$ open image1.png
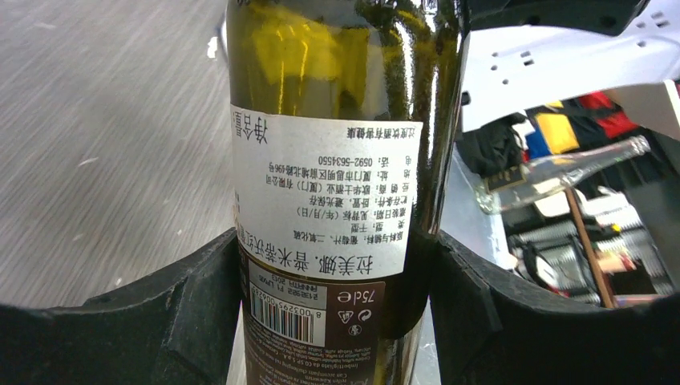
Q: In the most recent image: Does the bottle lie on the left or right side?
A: right
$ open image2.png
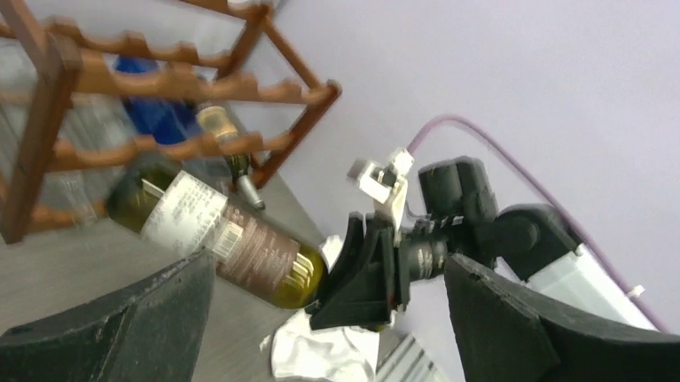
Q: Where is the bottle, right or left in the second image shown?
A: left
